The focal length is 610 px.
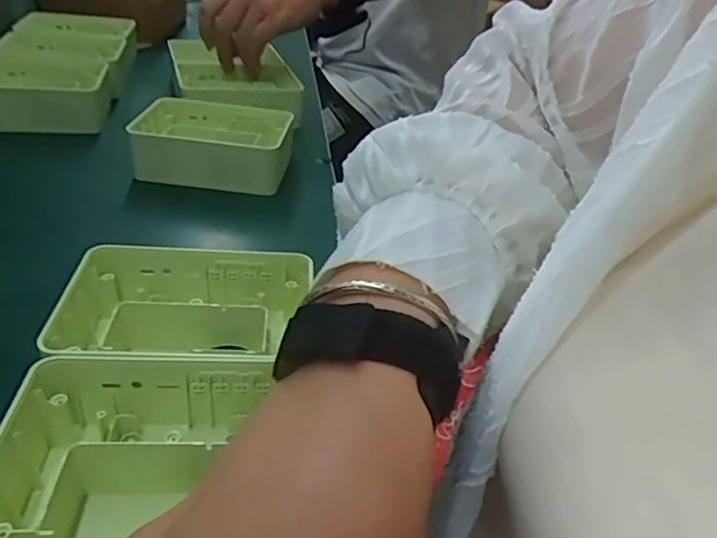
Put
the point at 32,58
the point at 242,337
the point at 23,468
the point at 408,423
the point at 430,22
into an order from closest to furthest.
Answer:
the point at 408,423
the point at 23,468
the point at 242,337
the point at 32,58
the point at 430,22

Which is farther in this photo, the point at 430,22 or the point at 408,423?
the point at 430,22

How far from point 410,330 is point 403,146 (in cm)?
9.1

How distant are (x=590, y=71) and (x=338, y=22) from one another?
62.3 cm

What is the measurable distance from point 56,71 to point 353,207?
0.59 metres

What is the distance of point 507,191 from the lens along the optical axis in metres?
0.26

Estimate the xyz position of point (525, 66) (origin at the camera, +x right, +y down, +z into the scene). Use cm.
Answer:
(8.5, -10.3, 30.9)

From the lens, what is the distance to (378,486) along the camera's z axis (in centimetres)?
18.4

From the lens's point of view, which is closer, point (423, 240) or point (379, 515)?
point (379, 515)

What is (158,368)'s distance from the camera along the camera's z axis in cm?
30.9

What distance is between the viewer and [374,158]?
0.918 ft

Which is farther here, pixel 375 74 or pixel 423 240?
pixel 375 74

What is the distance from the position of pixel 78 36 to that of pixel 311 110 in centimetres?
39.6

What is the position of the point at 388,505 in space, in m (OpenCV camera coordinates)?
(0.009, 0.071, 0.183)

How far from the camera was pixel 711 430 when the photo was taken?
0.15 metres

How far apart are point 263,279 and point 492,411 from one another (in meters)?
0.22

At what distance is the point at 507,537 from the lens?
21.7 cm

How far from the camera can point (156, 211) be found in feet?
1.89

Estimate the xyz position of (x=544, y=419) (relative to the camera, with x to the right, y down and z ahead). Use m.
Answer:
(0.061, 0.050, 0.199)

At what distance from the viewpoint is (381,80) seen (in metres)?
1.12

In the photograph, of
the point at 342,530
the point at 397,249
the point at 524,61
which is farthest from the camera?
the point at 524,61

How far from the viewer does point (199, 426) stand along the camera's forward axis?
1.082 ft

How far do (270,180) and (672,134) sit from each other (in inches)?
16.96
